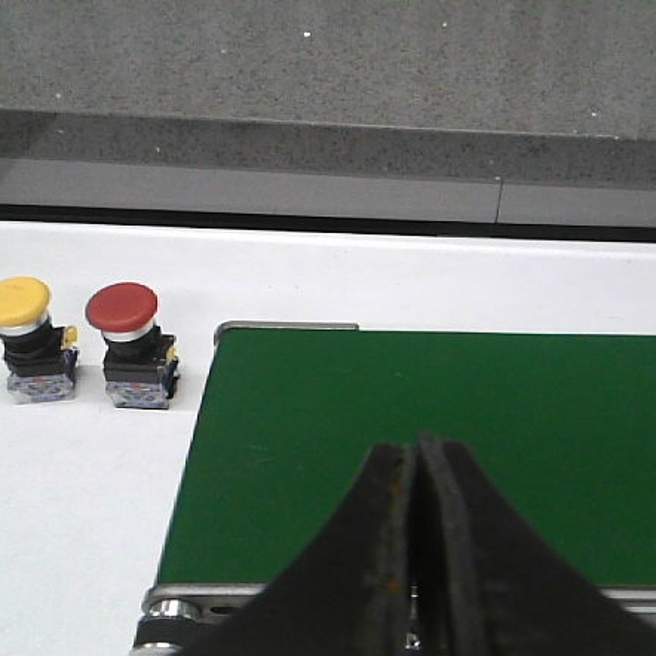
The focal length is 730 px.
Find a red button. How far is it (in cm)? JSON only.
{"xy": [122, 307], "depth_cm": 40.6}
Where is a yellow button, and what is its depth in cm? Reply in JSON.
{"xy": [17, 300], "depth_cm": 40.7}
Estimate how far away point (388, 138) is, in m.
0.526
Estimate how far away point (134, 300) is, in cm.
41.0
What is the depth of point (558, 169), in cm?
54.3
